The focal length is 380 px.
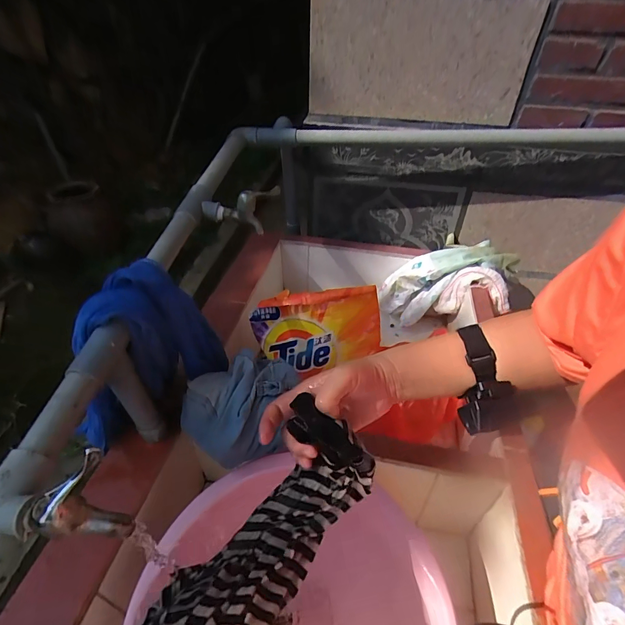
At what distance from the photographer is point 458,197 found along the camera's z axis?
3.025 ft

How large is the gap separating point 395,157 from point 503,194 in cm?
27.4

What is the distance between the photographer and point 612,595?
0.17m

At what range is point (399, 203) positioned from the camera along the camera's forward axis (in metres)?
0.94

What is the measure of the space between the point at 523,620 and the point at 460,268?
0.64m

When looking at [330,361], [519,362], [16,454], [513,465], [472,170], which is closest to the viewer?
[16,454]

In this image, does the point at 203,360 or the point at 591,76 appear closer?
the point at 203,360

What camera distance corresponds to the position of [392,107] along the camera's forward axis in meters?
0.81

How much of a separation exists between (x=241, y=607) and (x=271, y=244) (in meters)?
0.74

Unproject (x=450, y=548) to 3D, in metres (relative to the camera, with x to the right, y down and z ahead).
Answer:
(0.220, 0.376, 0.604)

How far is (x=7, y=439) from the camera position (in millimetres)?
1387

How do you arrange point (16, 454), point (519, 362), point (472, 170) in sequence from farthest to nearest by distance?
point (472, 170) > point (519, 362) > point (16, 454)

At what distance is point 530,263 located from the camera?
1.02 meters

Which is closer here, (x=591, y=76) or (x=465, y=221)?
(x=591, y=76)

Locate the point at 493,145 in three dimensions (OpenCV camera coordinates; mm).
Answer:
(399, -368, 837)

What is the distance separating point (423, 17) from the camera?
27.78 inches

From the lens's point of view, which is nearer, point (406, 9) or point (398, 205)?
point (406, 9)

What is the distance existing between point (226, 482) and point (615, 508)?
0.43 m

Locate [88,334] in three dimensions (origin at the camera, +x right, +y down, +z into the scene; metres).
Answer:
(-0.247, 0.024, 0.420)

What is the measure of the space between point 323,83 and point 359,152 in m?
0.18

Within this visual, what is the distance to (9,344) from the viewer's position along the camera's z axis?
165.4 centimetres

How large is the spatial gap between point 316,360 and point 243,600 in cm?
43.7

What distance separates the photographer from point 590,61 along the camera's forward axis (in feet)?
2.40
